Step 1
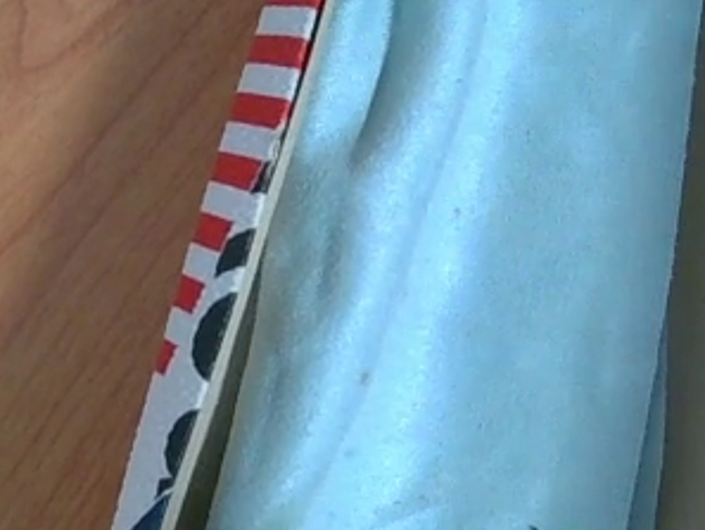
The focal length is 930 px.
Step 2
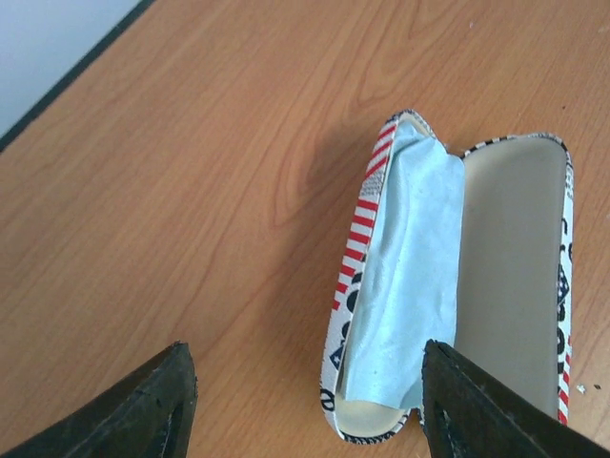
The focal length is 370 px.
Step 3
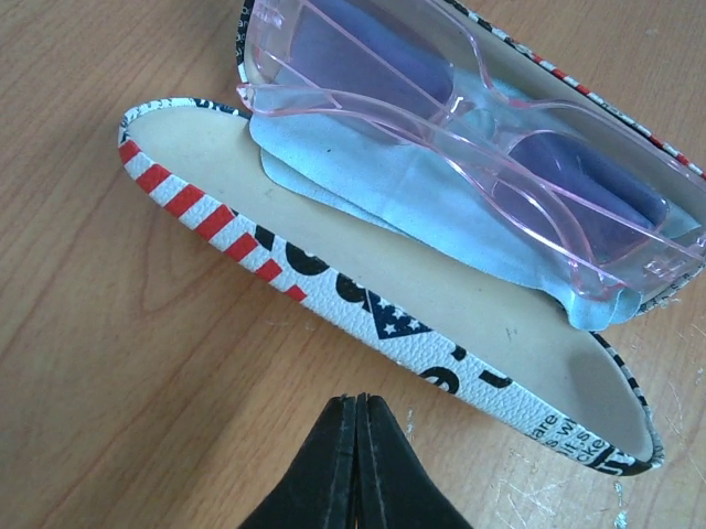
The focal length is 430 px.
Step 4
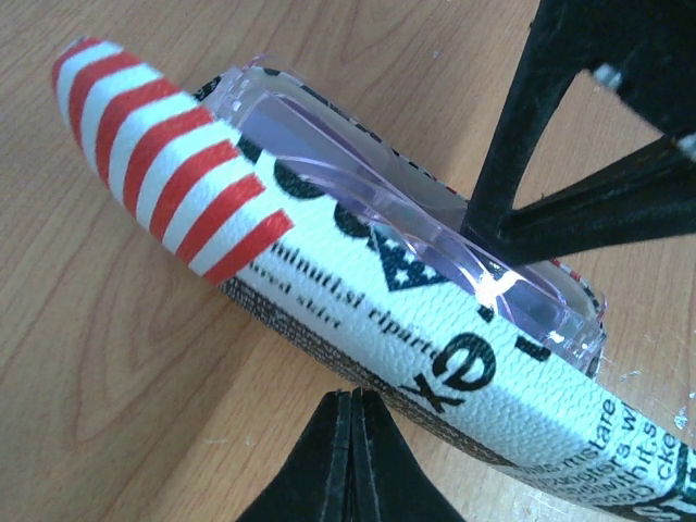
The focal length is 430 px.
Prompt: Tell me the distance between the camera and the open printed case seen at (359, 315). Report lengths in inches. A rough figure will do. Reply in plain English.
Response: The estimated depth of the open printed case seen at (359, 315) from the camera is 3 in.

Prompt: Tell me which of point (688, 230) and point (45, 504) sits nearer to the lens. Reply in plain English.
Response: Comparing point (688, 230) with point (45, 504), the nearer to the camera is point (688, 230).

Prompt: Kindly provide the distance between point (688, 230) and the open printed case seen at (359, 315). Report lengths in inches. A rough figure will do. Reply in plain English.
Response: Taking depth into account, point (688, 230) and the open printed case seen at (359, 315) are 3 in apart.

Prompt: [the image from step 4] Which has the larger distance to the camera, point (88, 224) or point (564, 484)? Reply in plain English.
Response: Of the pair point (88, 224) and point (564, 484), the one farther out is point (88, 224).

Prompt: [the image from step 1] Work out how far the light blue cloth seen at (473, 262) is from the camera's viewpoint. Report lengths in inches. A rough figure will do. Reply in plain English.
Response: Along the camera's viewing axis, the light blue cloth seen at (473, 262) is 5 in out.

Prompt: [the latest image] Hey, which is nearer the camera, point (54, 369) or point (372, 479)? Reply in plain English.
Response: From the camera's viewpoint, the closer of point (54, 369) and point (372, 479) is point (372, 479).

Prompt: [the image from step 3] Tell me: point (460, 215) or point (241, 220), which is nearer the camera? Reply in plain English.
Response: Measured from the camera, the closer of point (460, 215) and point (241, 220) is point (241, 220).

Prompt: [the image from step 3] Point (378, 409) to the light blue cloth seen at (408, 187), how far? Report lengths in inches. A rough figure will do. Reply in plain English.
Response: The actual distance between point (378, 409) and the light blue cloth seen at (408, 187) is close to 3 in.

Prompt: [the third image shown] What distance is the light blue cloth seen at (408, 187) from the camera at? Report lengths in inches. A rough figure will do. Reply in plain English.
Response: From where the picture was taken, the light blue cloth seen at (408, 187) is about 5 in away.

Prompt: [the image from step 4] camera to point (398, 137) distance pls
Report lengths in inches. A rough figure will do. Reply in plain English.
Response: The distance between the camera and point (398, 137) comes out to 7 in.

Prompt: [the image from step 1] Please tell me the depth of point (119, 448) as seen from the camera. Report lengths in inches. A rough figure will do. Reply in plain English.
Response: The image puts point (119, 448) at a depth of 5 in.

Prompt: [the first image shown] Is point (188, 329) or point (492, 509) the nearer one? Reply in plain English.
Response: Of point (188, 329) and point (492, 509), the one in front from the camera's view is point (188, 329).

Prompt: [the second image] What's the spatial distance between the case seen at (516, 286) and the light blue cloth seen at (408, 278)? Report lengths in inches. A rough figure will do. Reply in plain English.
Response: Between the case seen at (516, 286) and the light blue cloth seen at (408, 278), the distance is 2 in.

